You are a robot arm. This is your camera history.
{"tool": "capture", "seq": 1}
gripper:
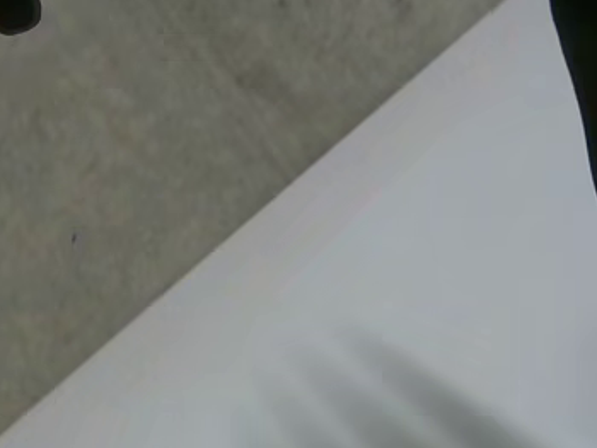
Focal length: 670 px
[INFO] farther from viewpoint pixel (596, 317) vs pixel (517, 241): Pixel (517, 241)
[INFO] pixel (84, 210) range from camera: 632 mm
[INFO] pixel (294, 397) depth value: 374 mm
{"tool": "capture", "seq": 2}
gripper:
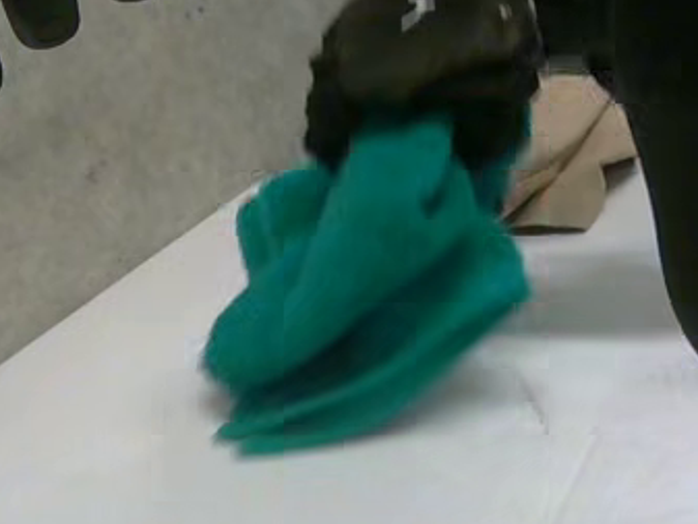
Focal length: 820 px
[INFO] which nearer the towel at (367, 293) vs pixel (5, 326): The towel at (367, 293)
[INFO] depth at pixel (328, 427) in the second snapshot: 434 mm
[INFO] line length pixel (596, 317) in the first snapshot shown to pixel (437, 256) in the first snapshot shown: 123 mm
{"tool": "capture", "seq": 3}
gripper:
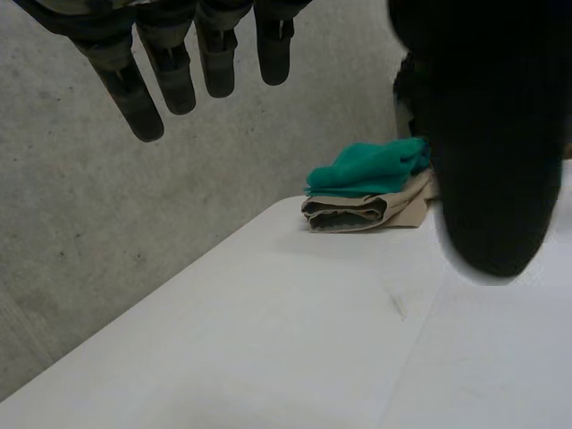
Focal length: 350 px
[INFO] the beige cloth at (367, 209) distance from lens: 578 mm
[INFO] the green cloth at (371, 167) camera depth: 572 mm
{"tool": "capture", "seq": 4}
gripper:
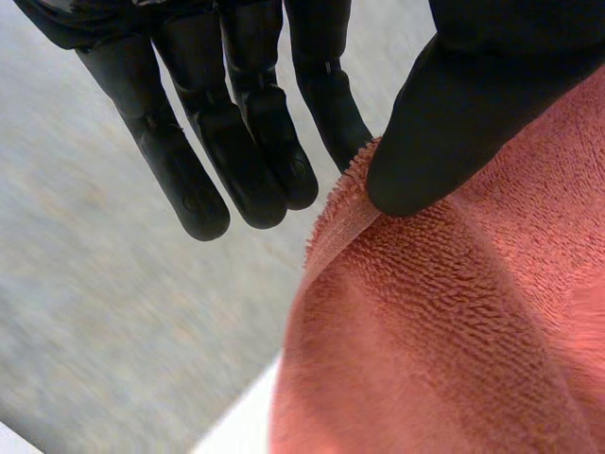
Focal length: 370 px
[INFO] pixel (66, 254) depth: 560 mm
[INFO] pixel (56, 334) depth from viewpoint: 558 mm
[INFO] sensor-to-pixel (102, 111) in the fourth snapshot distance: 570 mm
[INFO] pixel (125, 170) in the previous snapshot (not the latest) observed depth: 681 mm
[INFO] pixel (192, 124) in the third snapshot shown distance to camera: 802 mm
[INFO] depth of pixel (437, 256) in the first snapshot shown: 397 mm
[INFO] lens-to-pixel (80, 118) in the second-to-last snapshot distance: 624 mm
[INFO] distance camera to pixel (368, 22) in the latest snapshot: 689 mm
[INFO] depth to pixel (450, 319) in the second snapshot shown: 406 mm
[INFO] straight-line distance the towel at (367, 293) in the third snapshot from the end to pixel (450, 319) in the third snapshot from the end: 45 mm
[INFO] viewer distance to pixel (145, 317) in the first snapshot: 648 mm
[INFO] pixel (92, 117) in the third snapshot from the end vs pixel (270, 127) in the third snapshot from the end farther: Pixel (270, 127) in the third snapshot from the end
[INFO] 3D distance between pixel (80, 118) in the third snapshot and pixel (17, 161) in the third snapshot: 128 mm
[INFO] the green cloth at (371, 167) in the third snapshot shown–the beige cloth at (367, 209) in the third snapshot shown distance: 69 mm
